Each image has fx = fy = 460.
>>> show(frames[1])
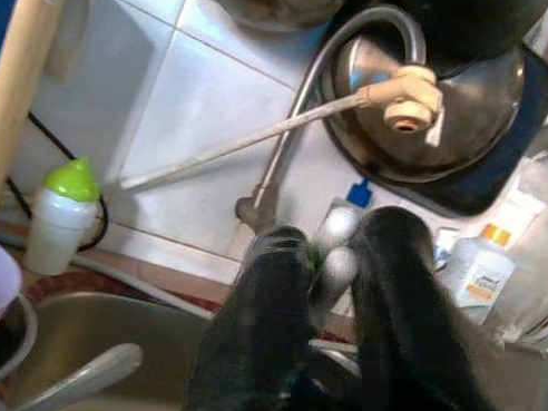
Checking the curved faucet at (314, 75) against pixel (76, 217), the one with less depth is pixel (76, 217).
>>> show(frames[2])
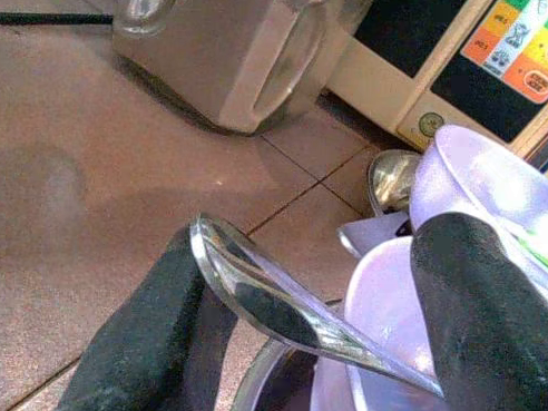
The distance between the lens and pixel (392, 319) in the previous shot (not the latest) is 63 millimetres.
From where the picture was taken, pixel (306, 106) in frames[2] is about 305 millimetres away.
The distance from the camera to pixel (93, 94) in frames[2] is 246 millimetres.
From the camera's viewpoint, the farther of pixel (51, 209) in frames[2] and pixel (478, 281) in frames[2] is pixel (51, 209) in frames[2].
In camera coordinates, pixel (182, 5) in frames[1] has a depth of 492 millimetres.
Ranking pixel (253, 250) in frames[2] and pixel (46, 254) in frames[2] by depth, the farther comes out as pixel (46, 254) in frames[2].
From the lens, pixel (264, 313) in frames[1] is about 67 millimetres away.
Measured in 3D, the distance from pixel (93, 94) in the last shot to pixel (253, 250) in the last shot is 197 millimetres.
